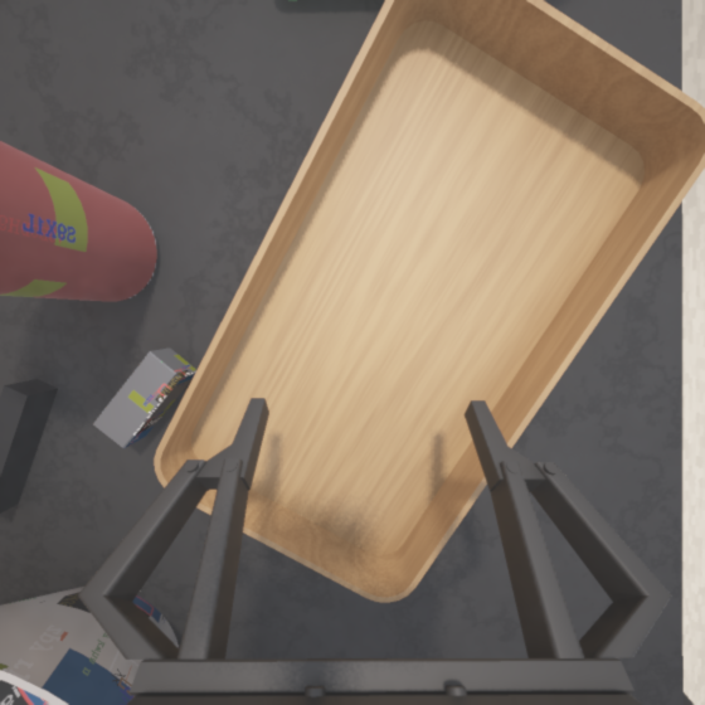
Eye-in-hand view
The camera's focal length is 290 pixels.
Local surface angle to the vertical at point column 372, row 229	90°
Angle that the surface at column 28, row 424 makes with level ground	90°
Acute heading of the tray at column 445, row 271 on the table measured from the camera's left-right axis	60°
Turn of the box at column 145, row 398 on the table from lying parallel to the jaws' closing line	50°
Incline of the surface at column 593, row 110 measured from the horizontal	90°
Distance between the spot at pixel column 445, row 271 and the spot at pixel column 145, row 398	20.6 centimeters
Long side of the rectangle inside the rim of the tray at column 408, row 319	31.3 centimeters
